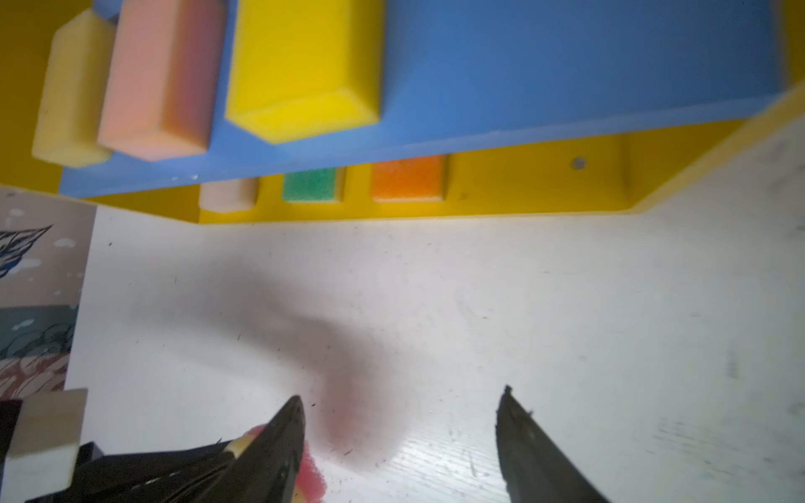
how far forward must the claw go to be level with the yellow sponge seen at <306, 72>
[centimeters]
7.4
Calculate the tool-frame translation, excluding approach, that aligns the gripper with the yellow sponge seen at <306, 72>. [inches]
1.5 to the left; 3.8 up
